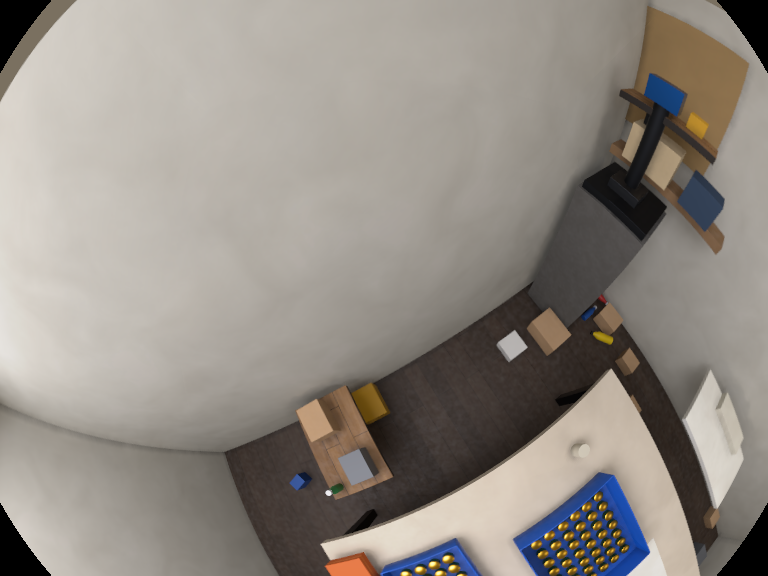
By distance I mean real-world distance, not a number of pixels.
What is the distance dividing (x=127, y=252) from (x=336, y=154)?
55.6 centimetres

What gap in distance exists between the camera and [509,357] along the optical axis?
185.9 centimetres

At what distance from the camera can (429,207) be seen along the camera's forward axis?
82.3 cm

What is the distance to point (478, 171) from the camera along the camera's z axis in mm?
791

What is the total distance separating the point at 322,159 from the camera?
21.04 inches

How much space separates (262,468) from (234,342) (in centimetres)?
181.4

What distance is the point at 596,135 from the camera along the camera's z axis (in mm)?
919

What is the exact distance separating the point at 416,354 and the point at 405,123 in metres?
1.733

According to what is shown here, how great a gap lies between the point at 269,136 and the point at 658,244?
2.263 metres

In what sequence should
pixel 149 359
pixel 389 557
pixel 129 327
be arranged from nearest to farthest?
pixel 129 327 < pixel 149 359 < pixel 389 557

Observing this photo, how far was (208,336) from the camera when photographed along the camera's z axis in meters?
0.761

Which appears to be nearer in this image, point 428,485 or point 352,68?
point 352,68

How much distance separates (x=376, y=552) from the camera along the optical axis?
0.858 m

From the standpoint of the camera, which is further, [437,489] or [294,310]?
[437,489]

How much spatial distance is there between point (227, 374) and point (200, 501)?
157.8cm

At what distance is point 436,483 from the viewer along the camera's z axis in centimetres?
157.6

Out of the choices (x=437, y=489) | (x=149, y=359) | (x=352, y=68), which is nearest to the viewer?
(x=352, y=68)

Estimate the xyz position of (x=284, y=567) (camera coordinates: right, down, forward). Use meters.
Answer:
(-0.891, 2.503, 1.290)

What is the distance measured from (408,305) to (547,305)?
4.606 ft

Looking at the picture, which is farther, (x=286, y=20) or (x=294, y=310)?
(x=294, y=310)

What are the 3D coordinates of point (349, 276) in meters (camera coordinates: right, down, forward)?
(-0.118, -0.039, 0.900)

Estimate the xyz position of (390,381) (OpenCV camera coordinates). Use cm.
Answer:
(5.2, 75.5, 205.1)

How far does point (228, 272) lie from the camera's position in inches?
24.81
